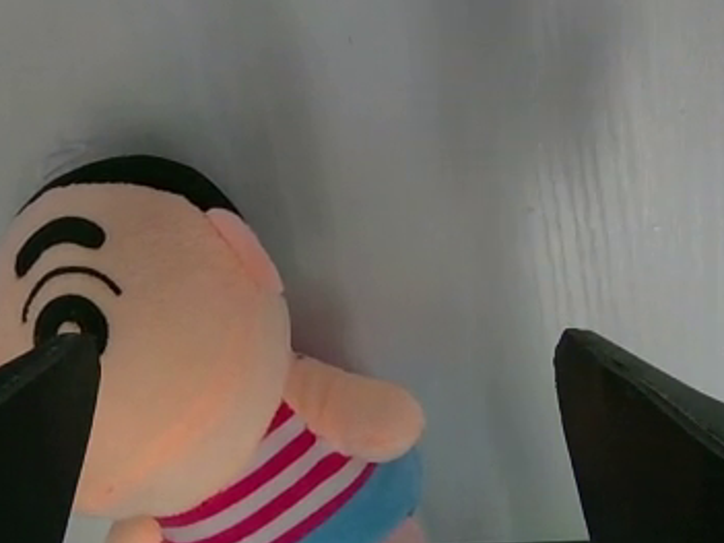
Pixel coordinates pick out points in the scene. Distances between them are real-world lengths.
need distance the spot at pixel <229, 91> to the spot at pixel <11, 343>
Tell me briefly.
Answer:
roughly 11.1 cm
need distance the spot at pixel <516, 279> to the spot at pixel <450, 267>
Tell me briefly.
Answer:
roughly 2.3 cm
need distance the spot at pixel <304, 3> to the spot at pixel <106, 347>
Tell me briefly.
Answer:
roughly 12.7 cm
Could you check if the spot at pixel <229, 91> is closer to the camera than 10 cm? Yes or no?
Answer:
no
From this vantage point, how far off is the spot at pixel <516, 279>? Tell me briefly.
Answer:
Estimated at 28.2 cm.
